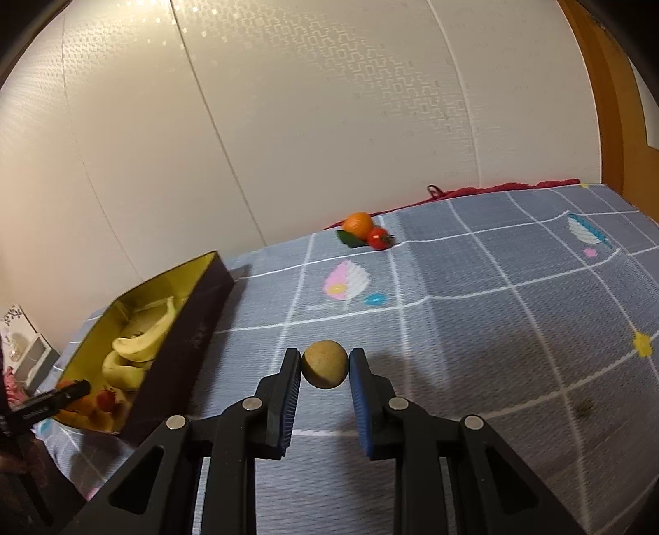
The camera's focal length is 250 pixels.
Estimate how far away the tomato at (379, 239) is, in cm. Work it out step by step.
Physical size ≈ 2.9 cm
Opposite edges: (370, 230), (388, 248)
Size in the image = sqrt((388 - 370)^2 + (248 - 230)^2) = 25 px
Distance = focal length * physical size / size in the image = 250 * 2.9 / 25 = 29.0 cm
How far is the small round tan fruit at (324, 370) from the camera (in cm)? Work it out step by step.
Physical size ≈ 2.4 cm
Opposite edges: (324, 340), (324, 389)
Size in the image = 389 - 340 = 49 px
Distance = focal length * physical size / size in the image = 250 * 2.4 / 49 = 12.2 cm
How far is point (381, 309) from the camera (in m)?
0.215
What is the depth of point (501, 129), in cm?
27.9
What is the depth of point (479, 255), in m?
0.225
